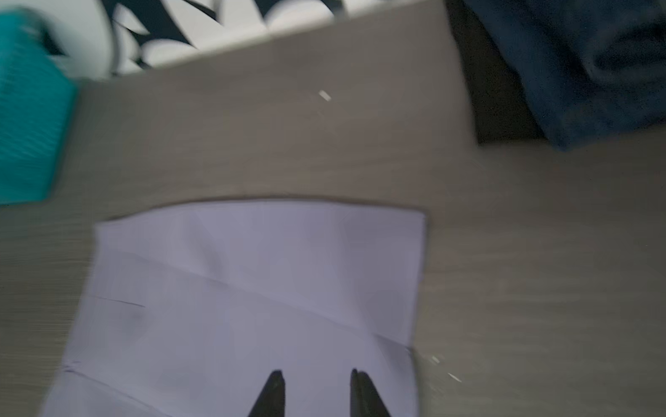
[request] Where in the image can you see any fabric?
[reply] x=248, y=310
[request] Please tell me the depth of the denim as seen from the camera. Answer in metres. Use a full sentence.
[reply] The denim lies at roughly 0.203 metres from the camera.
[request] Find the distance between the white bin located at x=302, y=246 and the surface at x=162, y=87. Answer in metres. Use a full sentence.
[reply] I can't see the white bin here.
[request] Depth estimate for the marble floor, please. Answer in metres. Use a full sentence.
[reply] I don't see the marble floor anywhere in the frame.
